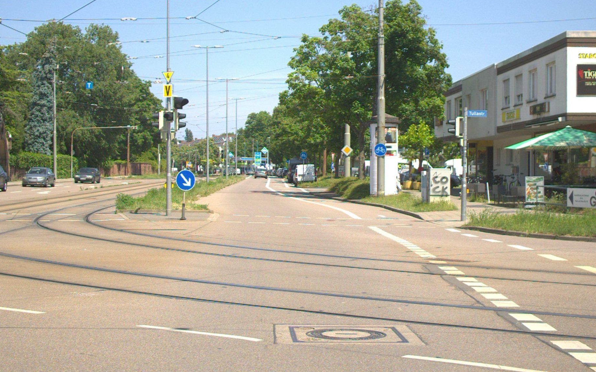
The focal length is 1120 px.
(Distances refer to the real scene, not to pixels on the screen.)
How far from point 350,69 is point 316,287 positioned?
48936mm

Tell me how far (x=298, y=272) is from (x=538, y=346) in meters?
6.78

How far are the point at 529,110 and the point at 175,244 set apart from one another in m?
35.4

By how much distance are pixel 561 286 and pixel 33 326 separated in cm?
727

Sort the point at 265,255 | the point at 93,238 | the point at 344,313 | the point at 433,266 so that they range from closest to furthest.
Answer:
1. the point at 344,313
2. the point at 433,266
3. the point at 265,255
4. the point at 93,238

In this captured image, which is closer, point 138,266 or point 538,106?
point 138,266

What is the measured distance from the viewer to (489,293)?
44.1ft

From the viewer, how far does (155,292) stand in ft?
43.5

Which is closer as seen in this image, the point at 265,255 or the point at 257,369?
the point at 257,369

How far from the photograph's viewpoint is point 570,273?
655 inches

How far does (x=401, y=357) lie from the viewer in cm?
862

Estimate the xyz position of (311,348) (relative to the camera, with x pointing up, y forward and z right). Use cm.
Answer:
(-130, 902, 10)

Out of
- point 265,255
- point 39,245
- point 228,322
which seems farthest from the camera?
point 39,245

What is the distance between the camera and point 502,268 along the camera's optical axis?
1713 centimetres

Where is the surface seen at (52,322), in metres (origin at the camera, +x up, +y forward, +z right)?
(-1.25, 10.32, -2.26)

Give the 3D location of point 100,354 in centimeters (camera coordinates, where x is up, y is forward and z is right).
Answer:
(-127, 853, -150)

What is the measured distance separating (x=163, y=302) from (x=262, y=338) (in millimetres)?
2847

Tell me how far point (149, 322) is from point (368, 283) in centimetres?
456

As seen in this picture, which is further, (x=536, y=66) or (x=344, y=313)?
(x=536, y=66)

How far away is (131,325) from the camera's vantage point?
10.1m

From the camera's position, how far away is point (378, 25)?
192 ft

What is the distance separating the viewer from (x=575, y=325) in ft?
35.9

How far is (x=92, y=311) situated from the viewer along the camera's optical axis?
11141 mm
